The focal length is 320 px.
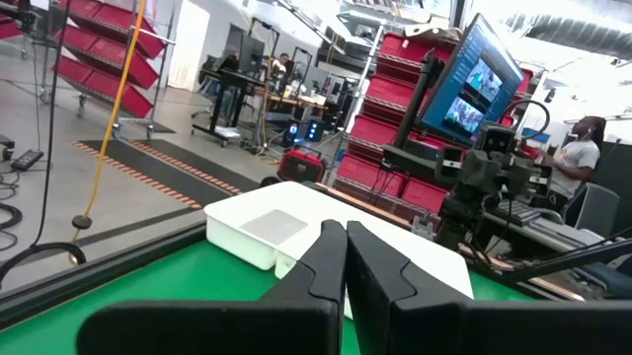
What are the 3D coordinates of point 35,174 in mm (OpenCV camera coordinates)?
(-2062, -50, 2299)

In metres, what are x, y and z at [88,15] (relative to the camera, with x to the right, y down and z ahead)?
(-2.404, -1.733, 3.302)

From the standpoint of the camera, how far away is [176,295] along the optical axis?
0.340 meters

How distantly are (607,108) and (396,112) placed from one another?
333.7cm

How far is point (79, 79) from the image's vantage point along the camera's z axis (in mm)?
3518

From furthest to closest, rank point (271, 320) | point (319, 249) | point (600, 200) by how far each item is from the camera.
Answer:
1. point (600, 200)
2. point (319, 249)
3. point (271, 320)

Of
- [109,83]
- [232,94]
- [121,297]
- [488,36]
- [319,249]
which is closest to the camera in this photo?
[319,249]

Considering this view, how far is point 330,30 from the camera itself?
17.050 feet

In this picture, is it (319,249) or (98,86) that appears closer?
(319,249)

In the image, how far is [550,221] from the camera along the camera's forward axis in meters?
1.077

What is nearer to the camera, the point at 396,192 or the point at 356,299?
the point at 356,299

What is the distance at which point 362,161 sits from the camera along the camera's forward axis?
2781 mm

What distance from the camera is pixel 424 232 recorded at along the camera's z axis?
756 mm

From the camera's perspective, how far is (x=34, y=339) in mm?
251

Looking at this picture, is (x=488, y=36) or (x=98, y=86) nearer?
(x=488, y=36)

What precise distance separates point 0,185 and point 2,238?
0.638 m

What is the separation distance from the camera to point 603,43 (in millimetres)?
3554

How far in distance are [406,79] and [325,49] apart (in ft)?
9.368

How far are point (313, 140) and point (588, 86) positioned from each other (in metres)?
3.811

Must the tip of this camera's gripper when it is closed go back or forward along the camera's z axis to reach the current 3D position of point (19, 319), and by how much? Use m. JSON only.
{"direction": "forward", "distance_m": 0.153}

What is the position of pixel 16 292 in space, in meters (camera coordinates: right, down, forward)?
(-0.258, 0.095, 0.271)

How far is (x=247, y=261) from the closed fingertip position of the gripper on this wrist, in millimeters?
360

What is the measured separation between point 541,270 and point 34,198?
8.704 ft

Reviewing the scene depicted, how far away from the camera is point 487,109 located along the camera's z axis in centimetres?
149.7

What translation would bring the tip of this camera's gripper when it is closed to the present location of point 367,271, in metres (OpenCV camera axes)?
(0.002, 0.003, -0.030)

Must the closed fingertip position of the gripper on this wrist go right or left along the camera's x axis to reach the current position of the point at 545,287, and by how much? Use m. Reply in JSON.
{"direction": "right", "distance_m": 0.497}

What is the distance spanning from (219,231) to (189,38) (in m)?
5.485
